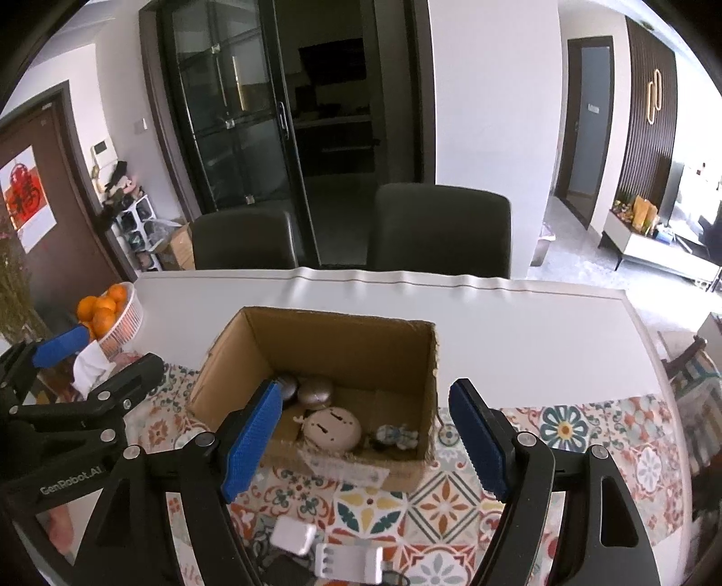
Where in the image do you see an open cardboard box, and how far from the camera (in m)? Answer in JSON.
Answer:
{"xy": [406, 352], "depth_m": 0.309}

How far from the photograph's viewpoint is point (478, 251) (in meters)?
0.670

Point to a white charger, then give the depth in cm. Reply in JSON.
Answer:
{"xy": [293, 538], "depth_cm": 22.8}

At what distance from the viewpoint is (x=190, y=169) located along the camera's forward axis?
1.368m

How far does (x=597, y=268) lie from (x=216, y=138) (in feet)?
9.504

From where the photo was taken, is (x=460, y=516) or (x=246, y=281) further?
(x=246, y=281)

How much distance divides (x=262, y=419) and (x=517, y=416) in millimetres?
368

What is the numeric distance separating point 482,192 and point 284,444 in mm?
695

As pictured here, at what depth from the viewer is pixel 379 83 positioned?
3.502 feet

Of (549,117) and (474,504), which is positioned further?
(549,117)

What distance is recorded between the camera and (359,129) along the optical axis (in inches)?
103.24

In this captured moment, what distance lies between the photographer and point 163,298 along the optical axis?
2.018ft

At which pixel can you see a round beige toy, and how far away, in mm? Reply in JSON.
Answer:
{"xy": [331, 428], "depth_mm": 320}

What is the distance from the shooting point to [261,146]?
128.8 cm

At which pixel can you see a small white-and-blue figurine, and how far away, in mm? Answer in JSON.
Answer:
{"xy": [397, 433], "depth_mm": 328}

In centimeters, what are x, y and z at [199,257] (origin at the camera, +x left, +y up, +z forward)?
(50.1, 16.1, 72.7)

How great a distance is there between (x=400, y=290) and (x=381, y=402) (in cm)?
24.8

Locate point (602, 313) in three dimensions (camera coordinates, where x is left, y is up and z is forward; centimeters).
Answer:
(-51.7, -0.5, 44.3)

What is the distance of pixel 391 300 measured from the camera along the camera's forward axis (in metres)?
0.527

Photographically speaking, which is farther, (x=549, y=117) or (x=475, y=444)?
(x=549, y=117)

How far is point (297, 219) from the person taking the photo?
5.206 feet
